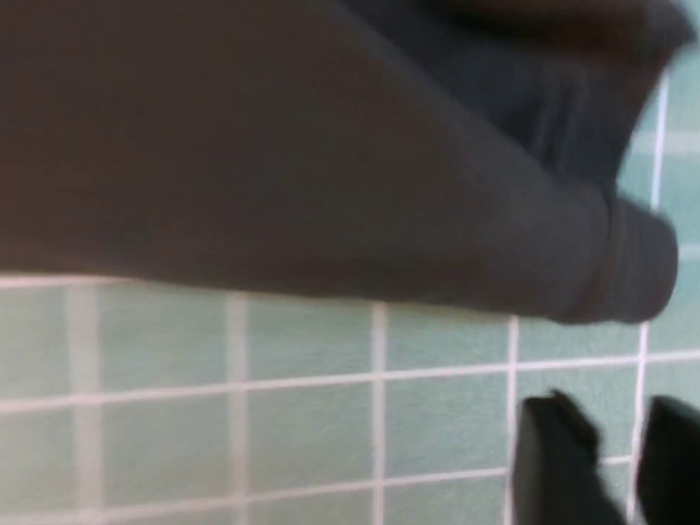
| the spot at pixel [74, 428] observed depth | 21.8 centimeters |
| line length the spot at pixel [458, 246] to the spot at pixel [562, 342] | 5.8 centimeters |
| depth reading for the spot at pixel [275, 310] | 22.2 centimeters |
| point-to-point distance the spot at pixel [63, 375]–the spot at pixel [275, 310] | 7.1 centimeters |
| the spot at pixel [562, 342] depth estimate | 23.7 centimeters |
